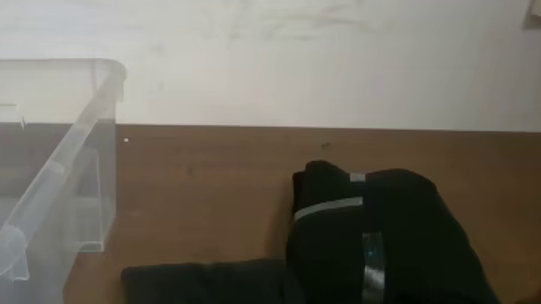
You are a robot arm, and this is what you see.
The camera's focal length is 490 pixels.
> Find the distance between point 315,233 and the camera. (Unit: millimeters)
~354 millimeters.
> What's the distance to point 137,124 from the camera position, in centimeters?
~61.6 centimeters.
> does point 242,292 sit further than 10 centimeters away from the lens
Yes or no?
Yes.
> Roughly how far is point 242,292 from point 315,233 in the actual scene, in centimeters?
~7.6 centimeters.
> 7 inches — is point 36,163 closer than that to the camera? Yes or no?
No.
